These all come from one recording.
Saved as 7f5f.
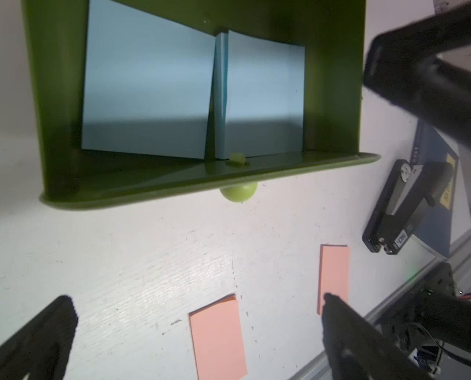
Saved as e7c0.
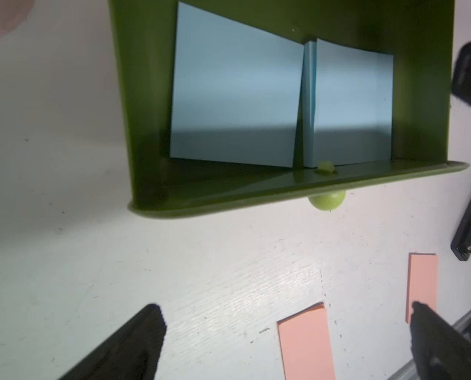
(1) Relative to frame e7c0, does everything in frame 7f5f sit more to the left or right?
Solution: Left.
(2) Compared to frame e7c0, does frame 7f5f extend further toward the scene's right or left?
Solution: Right.
